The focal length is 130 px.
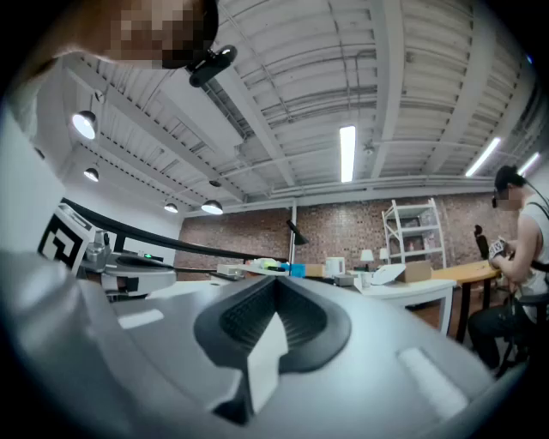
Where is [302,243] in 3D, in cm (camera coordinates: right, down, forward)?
(21.5, 25.2, 105.1)

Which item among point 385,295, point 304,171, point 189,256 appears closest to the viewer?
point 385,295

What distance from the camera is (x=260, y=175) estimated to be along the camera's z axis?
306.7 cm

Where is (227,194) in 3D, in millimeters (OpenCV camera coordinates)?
(-1680, -676, 4257)

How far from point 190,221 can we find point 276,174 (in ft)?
15.169

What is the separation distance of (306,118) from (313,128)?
8.37 inches

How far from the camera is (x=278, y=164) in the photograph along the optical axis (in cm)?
245.1

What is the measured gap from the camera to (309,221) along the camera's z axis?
10.216 feet

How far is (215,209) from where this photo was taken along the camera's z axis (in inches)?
111.89

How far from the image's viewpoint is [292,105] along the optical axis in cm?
156.3

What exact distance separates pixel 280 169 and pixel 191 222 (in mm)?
4846

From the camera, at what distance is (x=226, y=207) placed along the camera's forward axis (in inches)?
168.03

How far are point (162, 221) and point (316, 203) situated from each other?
586.3cm

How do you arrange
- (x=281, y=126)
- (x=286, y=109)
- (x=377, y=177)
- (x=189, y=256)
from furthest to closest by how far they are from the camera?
1. (x=189, y=256)
2. (x=377, y=177)
3. (x=281, y=126)
4. (x=286, y=109)

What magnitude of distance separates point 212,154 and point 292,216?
242.9 cm

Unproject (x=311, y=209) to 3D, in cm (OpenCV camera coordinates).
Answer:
(89.0, -10.6, 319.6)

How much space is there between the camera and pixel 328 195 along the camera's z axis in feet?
10.193

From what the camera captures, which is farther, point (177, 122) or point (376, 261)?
point (376, 261)

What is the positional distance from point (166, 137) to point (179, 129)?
0.366m

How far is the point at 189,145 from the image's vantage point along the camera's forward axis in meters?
2.337

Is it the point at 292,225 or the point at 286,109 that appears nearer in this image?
the point at 292,225

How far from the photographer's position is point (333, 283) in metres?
0.687

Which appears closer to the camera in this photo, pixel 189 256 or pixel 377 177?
pixel 377 177
